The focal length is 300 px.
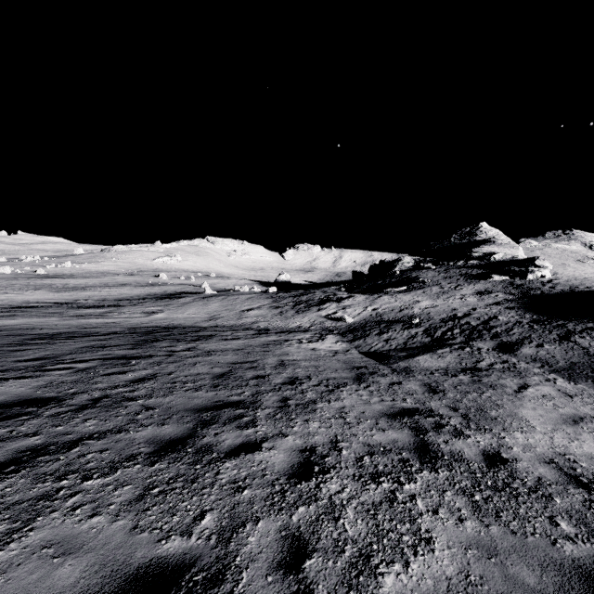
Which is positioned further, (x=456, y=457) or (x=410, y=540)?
(x=456, y=457)

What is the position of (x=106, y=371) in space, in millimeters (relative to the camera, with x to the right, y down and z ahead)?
(-5554, 2176, 8648)

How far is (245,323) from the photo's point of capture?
72.0 ft

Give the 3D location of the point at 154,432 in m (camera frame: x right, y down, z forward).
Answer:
(-2.45, 2.34, 5.11)

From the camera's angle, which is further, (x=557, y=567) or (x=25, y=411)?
(x=25, y=411)

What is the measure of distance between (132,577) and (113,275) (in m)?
81.9

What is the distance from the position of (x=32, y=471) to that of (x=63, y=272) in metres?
83.4

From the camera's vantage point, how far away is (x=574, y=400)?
8.39 meters

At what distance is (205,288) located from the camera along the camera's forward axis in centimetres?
4006

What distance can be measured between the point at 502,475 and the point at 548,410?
434cm

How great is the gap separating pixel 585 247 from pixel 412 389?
238ft

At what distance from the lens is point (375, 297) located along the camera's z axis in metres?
29.8

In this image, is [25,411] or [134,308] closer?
[25,411]

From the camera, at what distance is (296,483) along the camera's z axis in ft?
12.8

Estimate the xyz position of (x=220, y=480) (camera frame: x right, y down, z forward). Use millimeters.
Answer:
(-1000, 2393, 3877)

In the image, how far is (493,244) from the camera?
52781 millimetres

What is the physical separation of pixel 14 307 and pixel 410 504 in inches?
1307

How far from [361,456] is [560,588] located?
243cm

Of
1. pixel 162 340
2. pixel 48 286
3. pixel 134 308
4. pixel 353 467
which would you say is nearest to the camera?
pixel 353 467

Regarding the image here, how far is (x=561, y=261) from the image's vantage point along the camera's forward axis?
145 ft

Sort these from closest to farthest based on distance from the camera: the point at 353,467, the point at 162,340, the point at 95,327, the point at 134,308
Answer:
the point at 353,467 → the point at 162,340 → the point at 95,327 → the point at 134,308

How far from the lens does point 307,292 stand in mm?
34250

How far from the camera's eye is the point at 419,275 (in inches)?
1721
